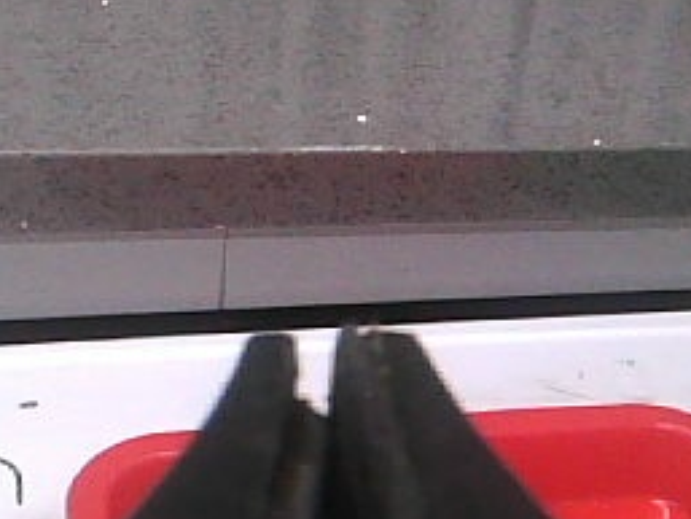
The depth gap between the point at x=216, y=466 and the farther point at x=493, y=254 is 0.552 metres.
